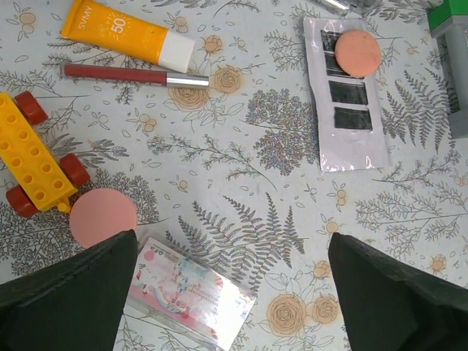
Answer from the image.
Which side edge of the frame is the red pencil near (135, 75) farthest from: left or right?
=> Right
If the red pencil near (135, 75) tows the yellow toy car near (25, 158) behind it, which way is the pair heading in the image, left or right?
=> Right
With the gripper at the image centre, which of its sides is more likely to bump the coral-pink disc near (103, 217), left or right?
=> Left
Would a rightward sideways sweep of the gripper, in the camera's view, be the direction that could clip the yellow toy car near (25, 158)?
=> No
